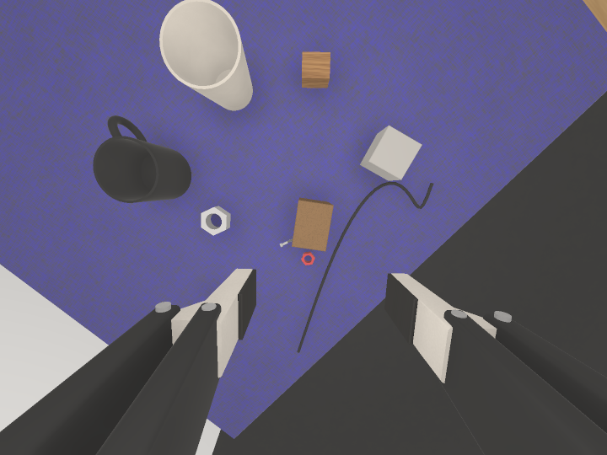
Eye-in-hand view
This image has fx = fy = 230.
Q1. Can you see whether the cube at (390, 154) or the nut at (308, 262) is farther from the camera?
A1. the nut

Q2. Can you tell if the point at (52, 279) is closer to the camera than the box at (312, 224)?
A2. no

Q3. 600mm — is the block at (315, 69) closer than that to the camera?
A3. yes

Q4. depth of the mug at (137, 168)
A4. 35.4cm

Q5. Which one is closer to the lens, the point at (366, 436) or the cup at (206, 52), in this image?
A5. the cup at (206, 52)

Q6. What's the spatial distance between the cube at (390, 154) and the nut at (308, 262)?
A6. 20.1cm

